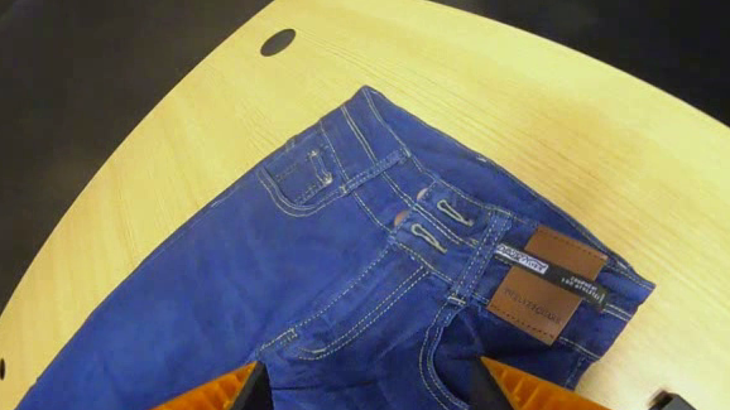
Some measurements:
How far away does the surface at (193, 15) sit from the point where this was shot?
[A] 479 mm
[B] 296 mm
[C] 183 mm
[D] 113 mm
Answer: [A] 479 mm
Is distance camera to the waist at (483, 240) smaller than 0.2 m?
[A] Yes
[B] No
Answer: [B] No
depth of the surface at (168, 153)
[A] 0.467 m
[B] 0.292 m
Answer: [A] 0.467 m
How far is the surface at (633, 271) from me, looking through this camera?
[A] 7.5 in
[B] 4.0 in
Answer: [A] 7.5 in
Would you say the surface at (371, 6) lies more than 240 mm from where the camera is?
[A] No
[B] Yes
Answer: [B] Yes
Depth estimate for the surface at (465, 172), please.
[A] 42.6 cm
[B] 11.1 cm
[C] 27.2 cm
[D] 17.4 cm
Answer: [C] 27.2 cm
